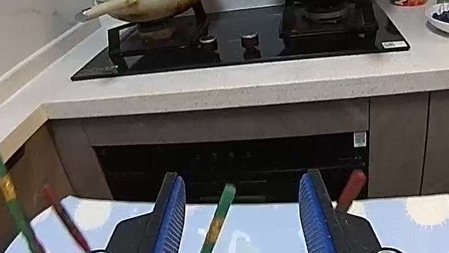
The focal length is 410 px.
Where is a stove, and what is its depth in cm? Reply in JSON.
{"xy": [273, 33], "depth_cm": 96.1}
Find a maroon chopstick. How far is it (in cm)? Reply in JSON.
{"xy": [356, 181], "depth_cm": 23.8}
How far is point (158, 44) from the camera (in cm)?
99.0
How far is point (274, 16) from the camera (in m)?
1.090
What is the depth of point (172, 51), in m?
0.951
